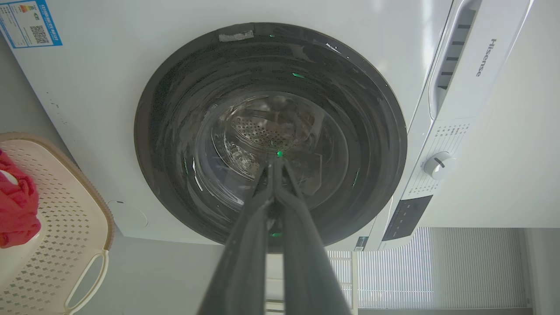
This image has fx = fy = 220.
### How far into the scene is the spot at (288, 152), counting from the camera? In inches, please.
18.3 inches

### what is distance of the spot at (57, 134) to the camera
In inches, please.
17.4 inches

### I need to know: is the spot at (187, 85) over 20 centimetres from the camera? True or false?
true

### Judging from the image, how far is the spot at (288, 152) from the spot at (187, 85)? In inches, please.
9.3 inches

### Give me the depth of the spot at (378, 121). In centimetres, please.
34.3 centimetres

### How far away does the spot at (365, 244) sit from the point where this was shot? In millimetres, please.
588 millimetres

